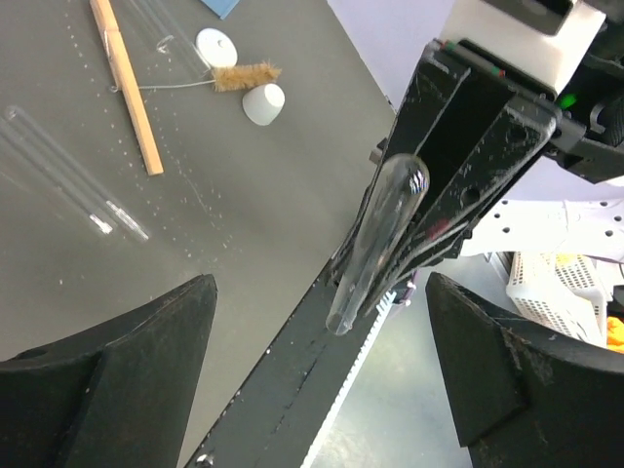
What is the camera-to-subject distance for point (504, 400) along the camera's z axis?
0.085 metres

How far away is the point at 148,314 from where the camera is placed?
101 mm

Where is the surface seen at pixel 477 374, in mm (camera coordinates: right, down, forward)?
(42, 37, 100)

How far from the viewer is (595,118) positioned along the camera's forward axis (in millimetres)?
224

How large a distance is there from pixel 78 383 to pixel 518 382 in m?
0.086

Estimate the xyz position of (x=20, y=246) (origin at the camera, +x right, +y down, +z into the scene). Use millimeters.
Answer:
(-230, 9, 293)

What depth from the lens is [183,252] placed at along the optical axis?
0.379m

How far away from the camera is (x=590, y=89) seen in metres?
0.221

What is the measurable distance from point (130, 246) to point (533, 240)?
420 mm

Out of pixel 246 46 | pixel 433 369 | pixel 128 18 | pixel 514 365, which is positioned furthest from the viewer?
pixel 433 369

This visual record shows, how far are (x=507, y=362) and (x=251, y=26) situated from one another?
0.520 m

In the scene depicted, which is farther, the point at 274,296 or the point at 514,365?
the point at 274,296

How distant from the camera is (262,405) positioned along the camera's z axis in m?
0.401

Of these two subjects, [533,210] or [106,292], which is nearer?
[106,292]

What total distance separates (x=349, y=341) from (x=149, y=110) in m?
0.358

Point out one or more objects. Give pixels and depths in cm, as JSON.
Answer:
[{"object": "wooden stick", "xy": [127, 88], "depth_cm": 35.5}]

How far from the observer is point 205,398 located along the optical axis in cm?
36.5

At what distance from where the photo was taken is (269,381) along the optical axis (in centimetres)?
41.2
